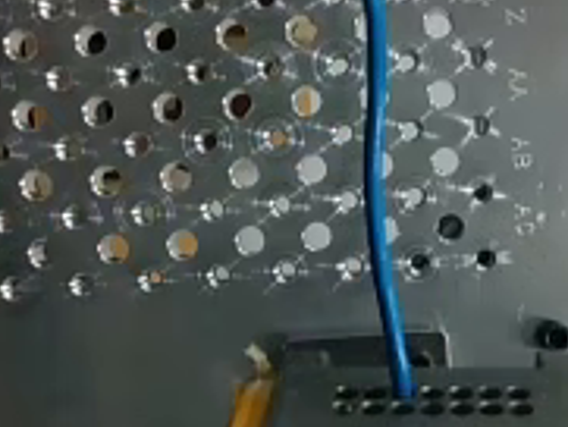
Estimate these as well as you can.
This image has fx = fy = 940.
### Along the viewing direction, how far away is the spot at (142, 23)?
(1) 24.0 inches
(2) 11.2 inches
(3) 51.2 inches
(2)

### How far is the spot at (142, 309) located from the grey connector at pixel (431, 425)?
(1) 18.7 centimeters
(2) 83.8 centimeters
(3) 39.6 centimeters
(1)

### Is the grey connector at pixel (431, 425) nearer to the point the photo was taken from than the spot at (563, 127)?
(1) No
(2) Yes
(2)

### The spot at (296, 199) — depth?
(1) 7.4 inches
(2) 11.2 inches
(2)

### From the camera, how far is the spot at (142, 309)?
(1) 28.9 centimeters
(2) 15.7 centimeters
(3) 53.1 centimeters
(1)

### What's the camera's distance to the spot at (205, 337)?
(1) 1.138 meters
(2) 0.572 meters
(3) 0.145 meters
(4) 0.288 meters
(4)

